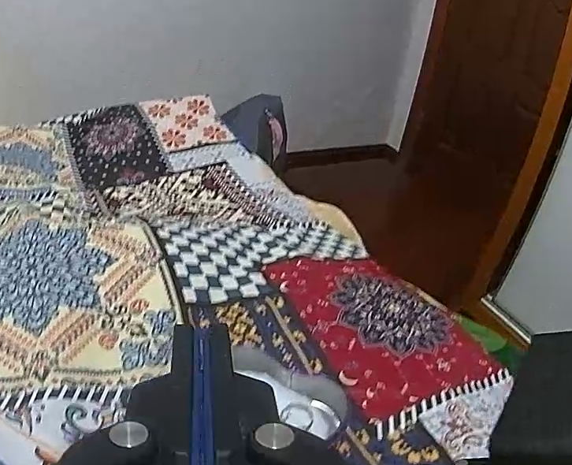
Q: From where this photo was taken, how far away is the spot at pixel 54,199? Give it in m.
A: About 0.549 m
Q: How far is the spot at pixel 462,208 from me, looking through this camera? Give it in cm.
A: About 203.7 cm
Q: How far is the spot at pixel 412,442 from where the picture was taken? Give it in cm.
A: About 30.7 cm
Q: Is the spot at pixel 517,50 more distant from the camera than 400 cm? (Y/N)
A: N
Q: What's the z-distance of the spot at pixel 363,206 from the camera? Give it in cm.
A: About 196.8 cm
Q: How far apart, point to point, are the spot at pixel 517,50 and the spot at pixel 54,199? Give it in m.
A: About 1.808 m
